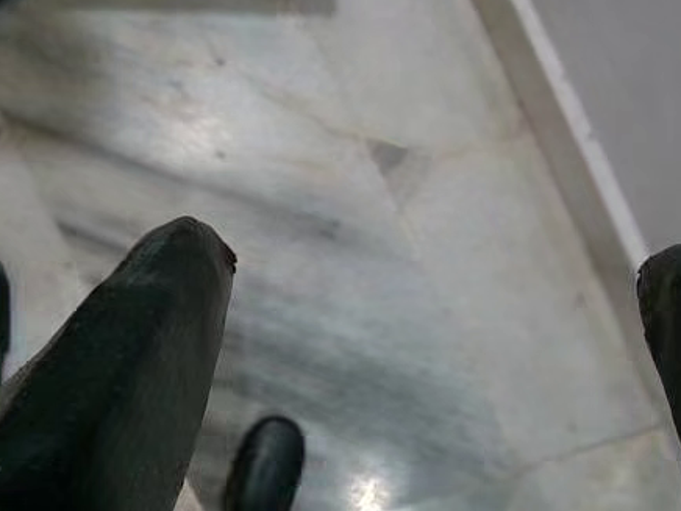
I'd like the distance from the camera to the surface at x=19, y=177. Use centimetres. Answer: 65.5 centimetres.
Report the depth value at the surface at x=117, y=164. Use centimetres. Answer: 66.3 centimetres.
Guess how far the surface at x=325, y=286 is from the lens. Use centimetres. Answer: 67.6 centimetres.
